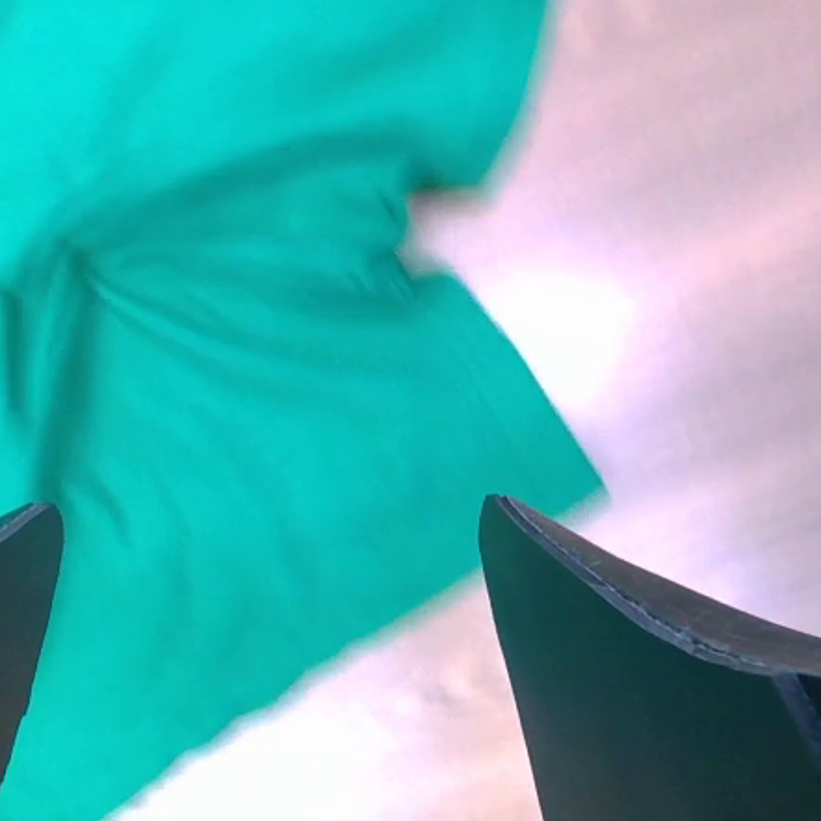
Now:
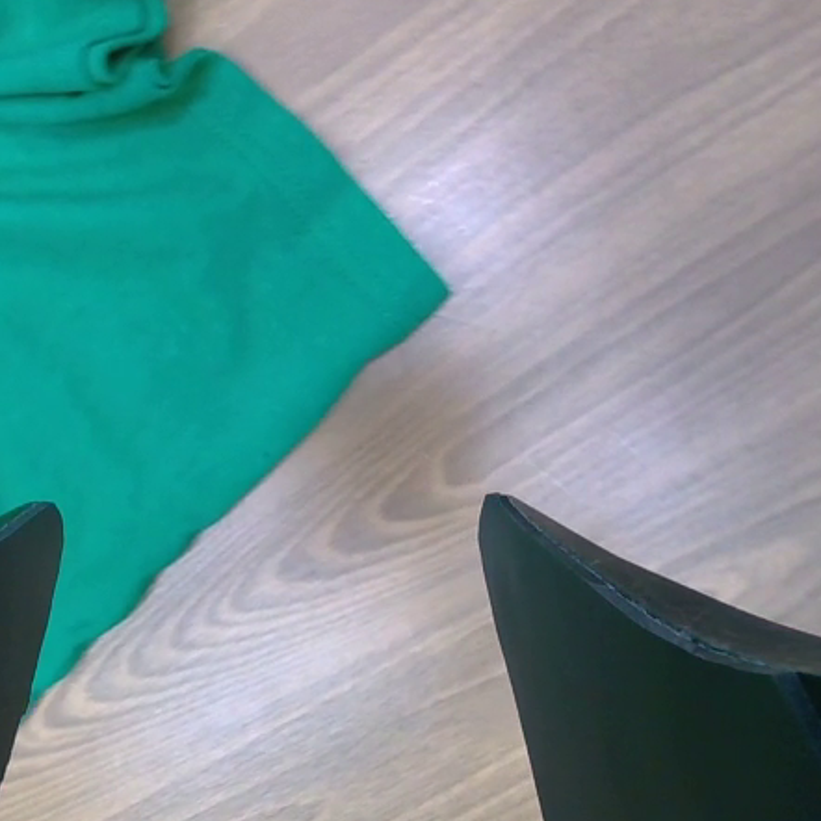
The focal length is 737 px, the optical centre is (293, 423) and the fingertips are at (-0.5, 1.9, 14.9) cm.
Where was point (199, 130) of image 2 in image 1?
[424, 329]
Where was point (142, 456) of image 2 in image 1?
[318, 573]
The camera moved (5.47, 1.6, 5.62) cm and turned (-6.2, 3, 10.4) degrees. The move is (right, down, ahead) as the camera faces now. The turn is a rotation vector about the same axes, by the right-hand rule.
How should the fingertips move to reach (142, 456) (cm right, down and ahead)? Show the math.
Same point in image 1: (318, 573)
Lens distortion: small
Without the rotation = (318, 573) rotated by (6.2, -3, -10.4) degrees = (299, 488)
Shift in x = 299 - 142 = 157 px
Pixels from centre = 299 - 293 = 6 px
Depth = (focal length · move right - pixels from centre · move ahead) / shift = (737 · 5.47 - 6 · 5.62) / 157 = (4031.39 - 33.72) / 157 = 3997.67 / 157 = 25.5 cm
Right of the camera = (x - centre x) · depth / focal length = (142 - 293) · 25.5 / 737 = -5.2 cm
Down from the camera = (y - centre y) · depth / focal length = (456 - 423) · 25.5 / 737 = 1.1 cm
From the fingertips = (right, down, depth) - fingertips = (-5.2, 1.1, 25.5) - (-0.5, 1.9, 14.9) = (-4.7, -0.8, 10.6) cm
Between the fingers? no
